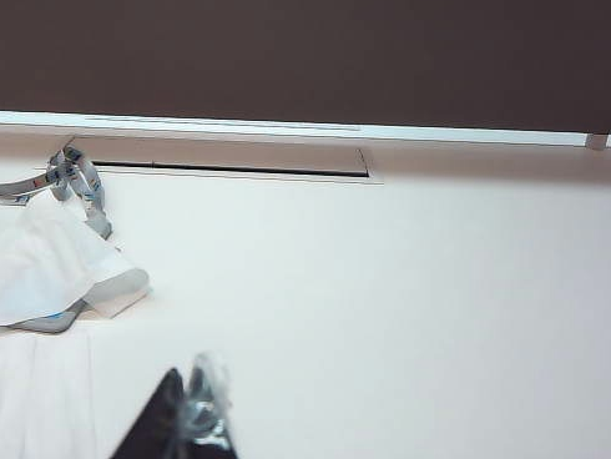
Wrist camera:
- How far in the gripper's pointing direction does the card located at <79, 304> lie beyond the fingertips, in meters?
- 0.229 m
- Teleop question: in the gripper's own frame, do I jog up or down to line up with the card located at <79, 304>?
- down
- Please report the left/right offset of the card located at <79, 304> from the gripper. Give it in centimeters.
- left 11.3 cm
